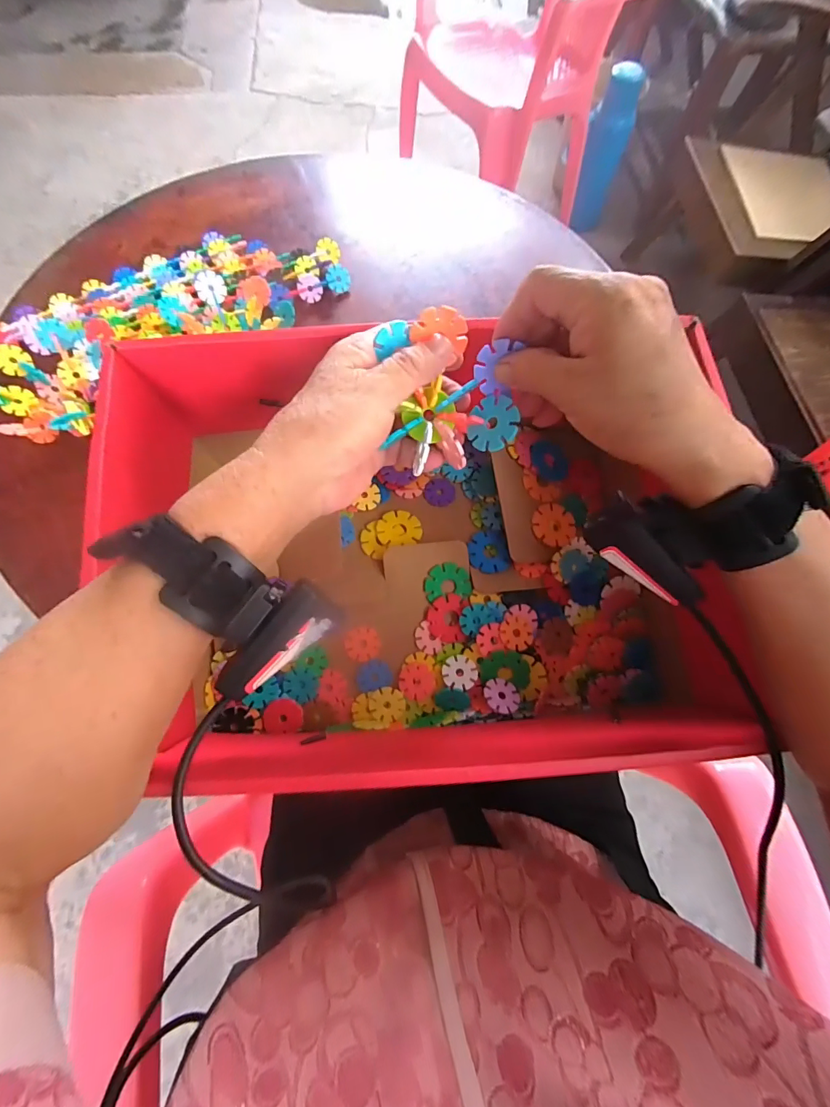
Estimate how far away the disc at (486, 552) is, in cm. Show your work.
Endpoints: (490, 529), (490, 574)
Physical size ≈ 4.3 cm
Apparent size = 574 - 529 = 45 px
Focal length ≈ 440 px
Distance = focal length · physical size / apparent size = 440 · 4.3 / 45 = 42.0 cm
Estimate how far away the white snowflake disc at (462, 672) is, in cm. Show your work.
Endpoints: (461, 654), (462, 691)
Physical size ≈ 3.3 cm
Apparent size = √((462 - 461)² + (691 - 654)²) = 37 px
Distance = focal length · physical size / apparent size = 440 · 3.3 / 37 = 39.2 cm
